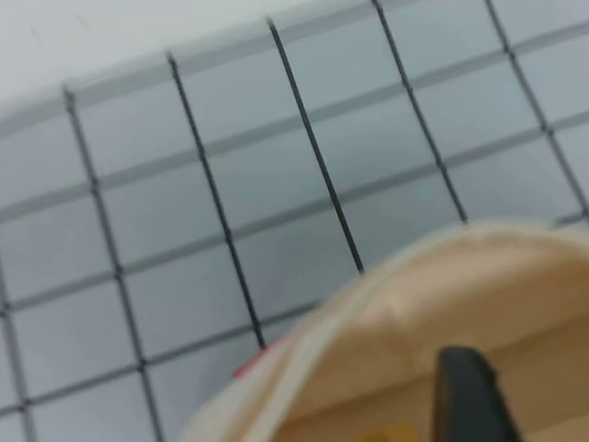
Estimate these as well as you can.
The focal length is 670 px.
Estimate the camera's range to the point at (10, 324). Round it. 11 in
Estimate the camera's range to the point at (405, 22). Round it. 13 in
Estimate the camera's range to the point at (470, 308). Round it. 11 in
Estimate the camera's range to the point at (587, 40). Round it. 13 in
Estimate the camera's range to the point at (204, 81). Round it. 13 in
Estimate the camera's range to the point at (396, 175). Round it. 12 in
